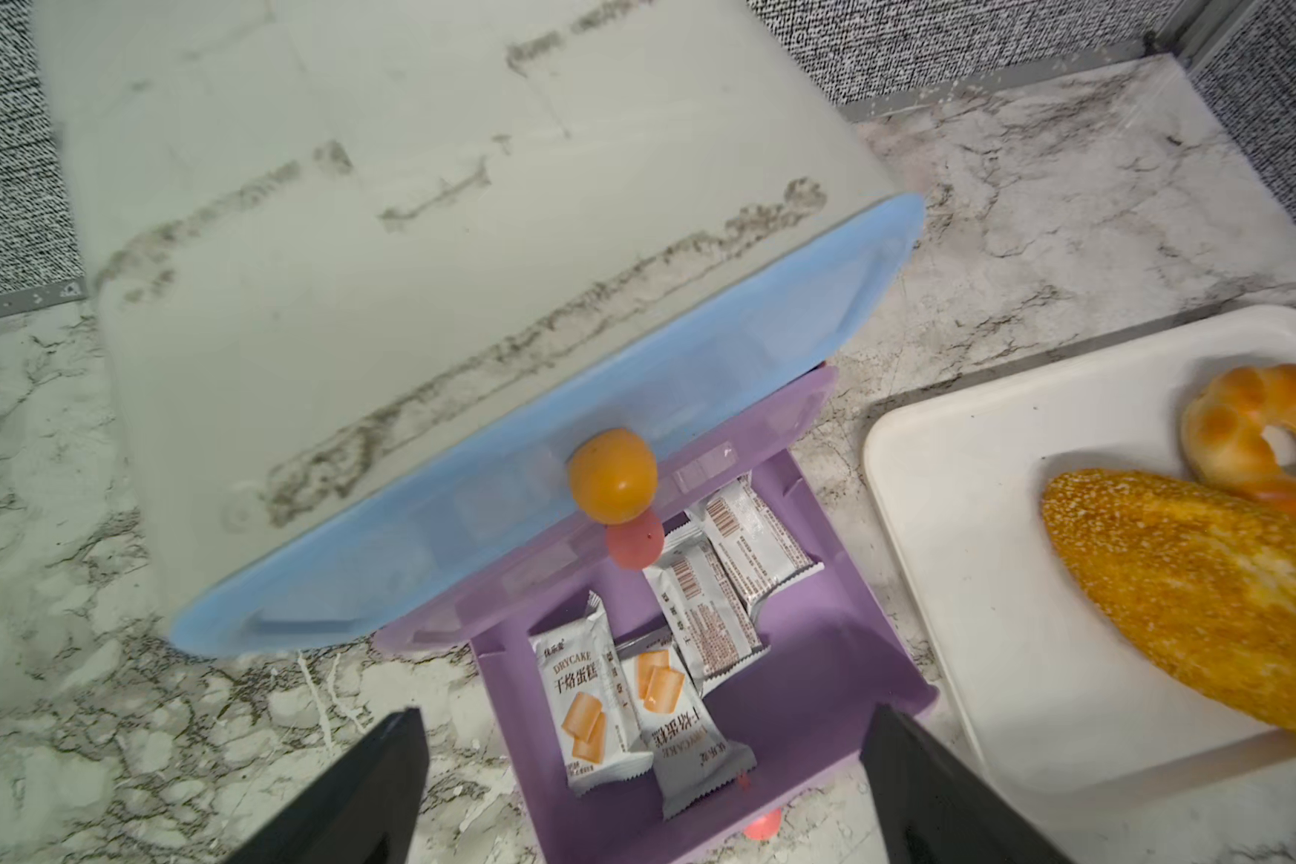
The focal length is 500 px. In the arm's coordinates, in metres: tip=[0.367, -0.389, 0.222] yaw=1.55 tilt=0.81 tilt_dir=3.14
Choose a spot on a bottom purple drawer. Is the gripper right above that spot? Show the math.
Bottom purple drawer: at (796, 695)
Where the gripper would land: (644, 673)
Gap right in the image ~ 0.085 m
Gap up in the image ~ -0.011 m
Image right, in the arm's axes = (cos(yaw), sin(yaw)) = (cos(1.55), sin(1.55)) = (0.021, 1.000)
Image up, in the arm's axes = (-sin(yaw), cos(yaw)) = (-1.000, 0.021)
Move = gap right * image right + gap up * image up = 0.085 * (0.021, 1.000) + (-0.011) * (-1.000, 0.021) = (0.013, 0.085) m
Goal = tip + move = (0.367, -0.389) + (0.013, 0.085) = (0.380, -0.304) m
Length of the move = sqrt(0.013**2 + 0.085**2) = 0.086 m
Lined up (within 0.02 m)? 0.086 >= 0.02, so no
